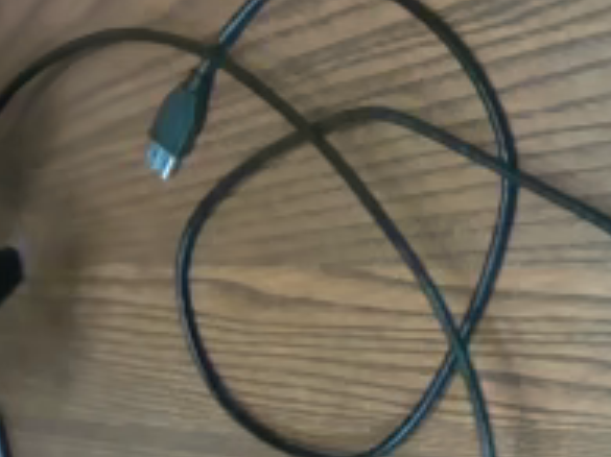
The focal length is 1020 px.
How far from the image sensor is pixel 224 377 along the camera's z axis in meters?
0.45

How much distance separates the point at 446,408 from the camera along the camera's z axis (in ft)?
1.23

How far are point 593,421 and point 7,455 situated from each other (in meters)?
0.33

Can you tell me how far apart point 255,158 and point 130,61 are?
0.254 feet

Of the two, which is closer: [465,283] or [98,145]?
[465,283]

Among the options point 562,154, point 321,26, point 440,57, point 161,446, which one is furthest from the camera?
point 161,446

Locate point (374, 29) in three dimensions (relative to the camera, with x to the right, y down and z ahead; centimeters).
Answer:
(2.6, -7.1, 37.7)

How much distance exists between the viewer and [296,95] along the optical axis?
40.4 cm

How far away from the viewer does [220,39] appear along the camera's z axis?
42.1cm

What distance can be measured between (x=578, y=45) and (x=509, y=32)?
26 mm

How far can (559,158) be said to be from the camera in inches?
13.14

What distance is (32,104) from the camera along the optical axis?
50.2cm

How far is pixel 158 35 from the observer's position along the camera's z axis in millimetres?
443

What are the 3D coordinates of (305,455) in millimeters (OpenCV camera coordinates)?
(1, 92, 419)

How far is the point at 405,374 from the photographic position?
1.261 ft

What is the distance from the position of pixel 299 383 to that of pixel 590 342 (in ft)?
0.43

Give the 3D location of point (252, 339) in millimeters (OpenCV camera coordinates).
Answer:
(-20, 46, 433)

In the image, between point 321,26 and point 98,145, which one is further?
point 98,145

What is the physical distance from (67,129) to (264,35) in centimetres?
12.1

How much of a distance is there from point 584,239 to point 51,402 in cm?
29.4

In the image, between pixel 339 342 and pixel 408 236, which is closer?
pixel 408 236

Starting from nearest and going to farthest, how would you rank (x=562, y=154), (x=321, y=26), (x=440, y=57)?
1. (x=562, y=154)
2. (x=440, y=57)
3. (x=321, y=26)

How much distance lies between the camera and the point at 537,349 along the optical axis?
34.6 centimetres
